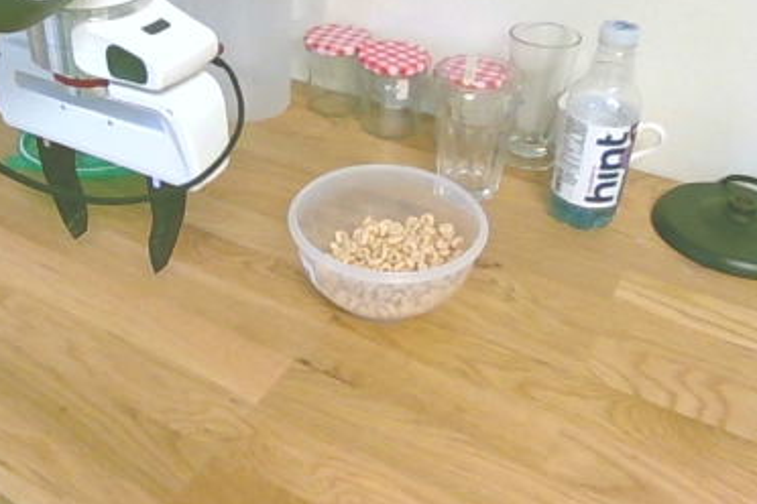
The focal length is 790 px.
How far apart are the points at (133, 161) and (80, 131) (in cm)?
5.0
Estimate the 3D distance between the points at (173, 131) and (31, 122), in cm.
14.6
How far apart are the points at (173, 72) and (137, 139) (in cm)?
7.3
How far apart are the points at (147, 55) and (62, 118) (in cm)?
12.2
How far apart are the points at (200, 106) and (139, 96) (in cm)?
4.0
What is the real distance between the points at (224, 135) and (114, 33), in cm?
10.1
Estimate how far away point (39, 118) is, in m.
0.596
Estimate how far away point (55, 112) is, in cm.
58.3
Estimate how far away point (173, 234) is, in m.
0.609
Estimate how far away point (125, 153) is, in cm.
56.2
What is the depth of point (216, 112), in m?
0.534
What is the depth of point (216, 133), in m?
0.537
